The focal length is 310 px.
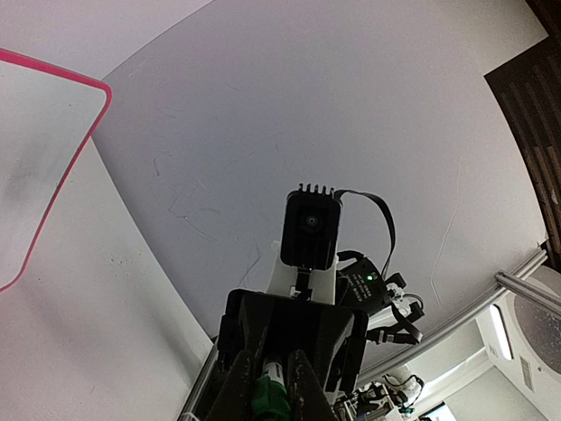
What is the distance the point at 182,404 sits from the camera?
18.57 inches

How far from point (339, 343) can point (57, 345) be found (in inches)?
14.95

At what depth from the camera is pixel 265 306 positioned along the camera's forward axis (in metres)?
0.19

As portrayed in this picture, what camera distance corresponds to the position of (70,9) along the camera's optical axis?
0.40 m

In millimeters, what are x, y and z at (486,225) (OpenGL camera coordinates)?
(555, -43, -703)

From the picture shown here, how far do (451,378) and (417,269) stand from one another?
4094mm

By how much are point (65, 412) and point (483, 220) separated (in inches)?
37.38

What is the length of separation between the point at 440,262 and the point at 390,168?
0.915ft

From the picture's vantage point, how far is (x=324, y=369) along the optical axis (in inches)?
5.66

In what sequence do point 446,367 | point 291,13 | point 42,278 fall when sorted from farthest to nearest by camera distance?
point 446,367, point 291,13, point 42,278

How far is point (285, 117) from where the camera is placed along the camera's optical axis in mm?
693

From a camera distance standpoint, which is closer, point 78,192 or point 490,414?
point 78,192

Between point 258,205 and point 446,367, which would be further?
point 446,367

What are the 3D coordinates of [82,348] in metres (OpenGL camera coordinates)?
(-0.287, -0.203, -0.354)

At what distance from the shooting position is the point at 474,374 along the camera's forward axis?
3345 mm

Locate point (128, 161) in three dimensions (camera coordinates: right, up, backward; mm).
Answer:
(-384, 123, -707)

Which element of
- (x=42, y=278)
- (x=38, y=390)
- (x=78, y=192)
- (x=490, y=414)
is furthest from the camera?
(x=490, y=414)

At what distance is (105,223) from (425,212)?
736 mm

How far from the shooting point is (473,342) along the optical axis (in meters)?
3.46

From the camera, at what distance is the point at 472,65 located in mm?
661

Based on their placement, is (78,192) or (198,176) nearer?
(78,192)

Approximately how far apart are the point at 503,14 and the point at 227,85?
1775 mm

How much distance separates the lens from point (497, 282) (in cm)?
71.5
